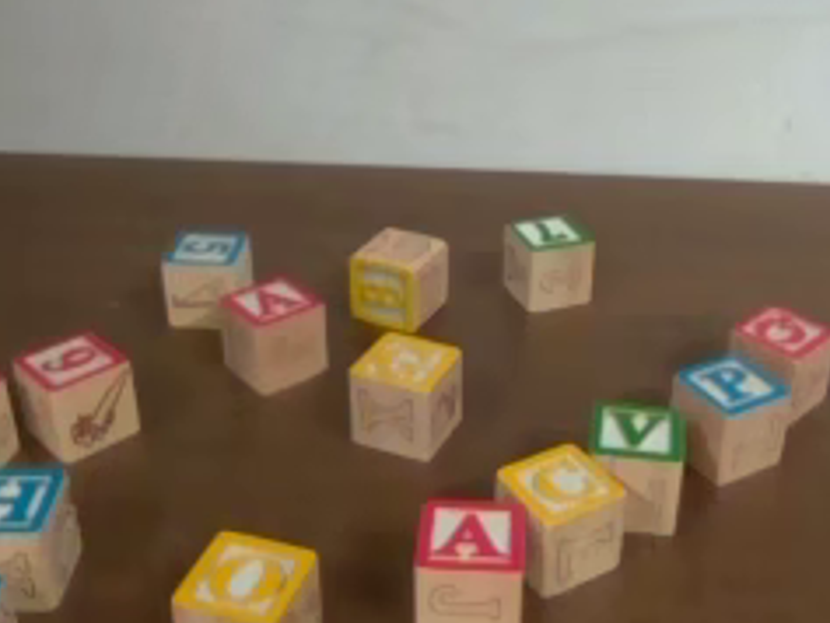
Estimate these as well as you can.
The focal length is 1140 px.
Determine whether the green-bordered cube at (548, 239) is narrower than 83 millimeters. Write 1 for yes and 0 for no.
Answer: 1
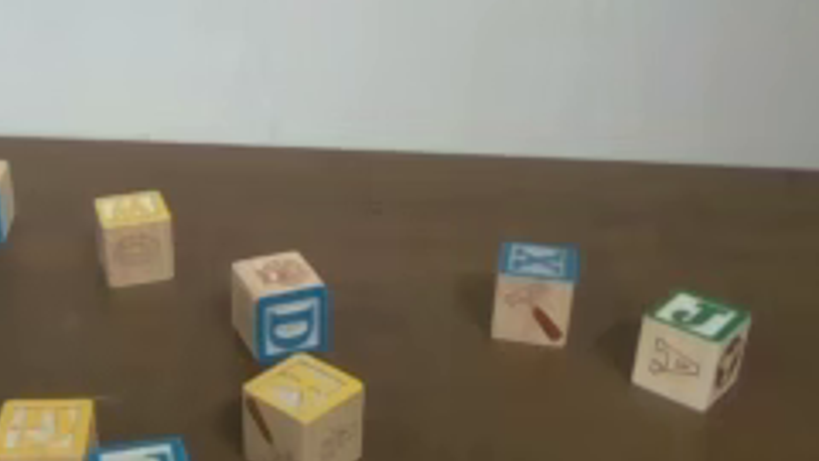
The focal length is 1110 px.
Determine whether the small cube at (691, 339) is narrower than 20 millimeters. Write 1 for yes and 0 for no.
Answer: 0
